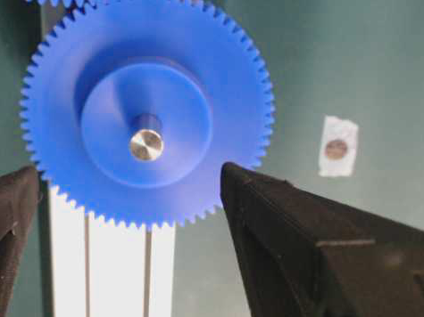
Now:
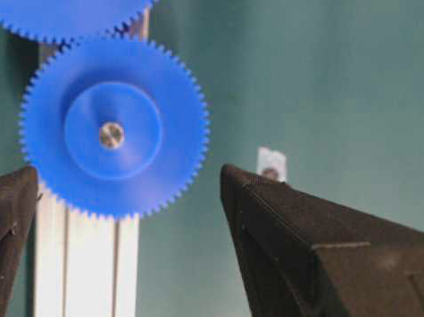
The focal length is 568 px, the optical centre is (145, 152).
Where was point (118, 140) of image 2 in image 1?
[155, 149]
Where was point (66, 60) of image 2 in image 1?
[80, 28]
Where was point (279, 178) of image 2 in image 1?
[348, 153]
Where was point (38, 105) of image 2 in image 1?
[45, 90]
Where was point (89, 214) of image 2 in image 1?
[117, 221]
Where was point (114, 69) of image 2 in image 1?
[146, 40]
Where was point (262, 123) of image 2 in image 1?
[332, 87]
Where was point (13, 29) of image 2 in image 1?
out of view
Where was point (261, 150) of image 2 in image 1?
[328, 119]
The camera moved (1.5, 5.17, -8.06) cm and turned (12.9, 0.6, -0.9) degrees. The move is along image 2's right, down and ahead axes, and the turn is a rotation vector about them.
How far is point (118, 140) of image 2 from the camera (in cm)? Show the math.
In image 1: (155, 149)
Lens distortion: small
Without the rotation = (155, 149) rotated by (-12.9, -0.6, 0.9) degrees = (148, 279)
Parallax in y = 279 - 140 = 139 px
Pixels from centre = 279 - 152 = 127 px
Depth = (focal length * move down - pixels from centre * move ahead) / parallax = (568 * 5.17 - 127 * (-8.06)) / 139 = (2936.56 - (-1023.62)) / 139 = 3960.18 / 139 = 28.5 cm
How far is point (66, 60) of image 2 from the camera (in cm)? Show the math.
In image 1: (80, 28)
Lens distortion: small
Without the rotation = (80, 28) rotated by (-12.9, -0.6, 0.9) degrees = (76, 157)
Parallax in y = 157 - 60 = 97 px
Pixels from centre = 157 - 152 = 5 px
Depth = (focal length * move down - pixels from centre * move ahead) / parallax = (568 * 5.17 - 5 * (-8.06)) / 97 = (2936.56 - (-40.3)) / 97 = 2976.86 / 97 = 30.7 cm
